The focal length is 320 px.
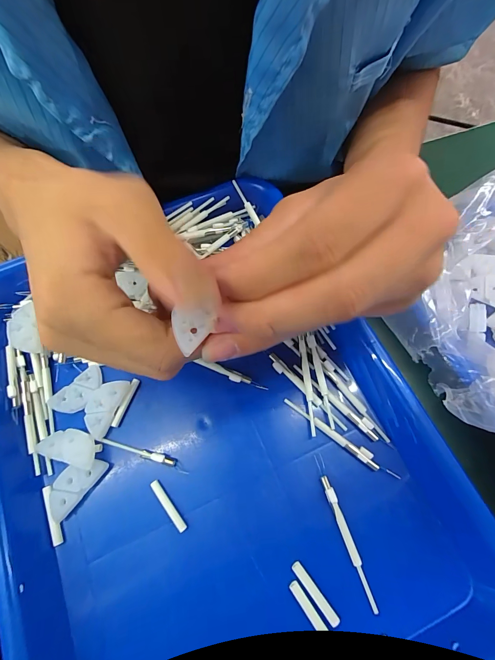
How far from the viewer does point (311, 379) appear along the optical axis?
217 mm

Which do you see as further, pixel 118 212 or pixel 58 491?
pixel 58 491

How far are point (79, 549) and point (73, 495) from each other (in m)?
0.032

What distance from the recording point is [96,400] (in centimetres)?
21.4

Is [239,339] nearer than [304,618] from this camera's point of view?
Yes

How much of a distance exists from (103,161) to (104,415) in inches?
6.38

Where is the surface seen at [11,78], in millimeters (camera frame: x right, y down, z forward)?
(-121, -129, 164)

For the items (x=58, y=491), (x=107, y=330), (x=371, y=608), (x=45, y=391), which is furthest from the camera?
(x=45, y=391)

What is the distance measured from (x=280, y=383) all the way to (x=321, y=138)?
0.574 ft

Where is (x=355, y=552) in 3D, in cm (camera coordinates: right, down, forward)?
(6.2, 12.6, 18.2)

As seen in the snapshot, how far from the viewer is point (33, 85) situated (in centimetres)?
15.7

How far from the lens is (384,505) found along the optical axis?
19.4 cm

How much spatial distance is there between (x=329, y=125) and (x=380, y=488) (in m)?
0.240

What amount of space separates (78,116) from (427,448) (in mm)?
274

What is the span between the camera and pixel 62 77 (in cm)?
16.0

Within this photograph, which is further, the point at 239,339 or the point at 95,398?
the point at 95,398

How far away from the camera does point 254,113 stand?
192mm

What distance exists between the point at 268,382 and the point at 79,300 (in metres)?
0.136

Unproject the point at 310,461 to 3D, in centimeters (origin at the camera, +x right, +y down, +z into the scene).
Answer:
(4.0, 8.4, 20.4)

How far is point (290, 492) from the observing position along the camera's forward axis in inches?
7.87

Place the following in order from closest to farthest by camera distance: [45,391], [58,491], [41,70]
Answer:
[41,70]
[58,491]
[45,391]

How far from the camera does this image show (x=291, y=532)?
0.623 feet

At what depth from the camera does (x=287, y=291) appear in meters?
0.111
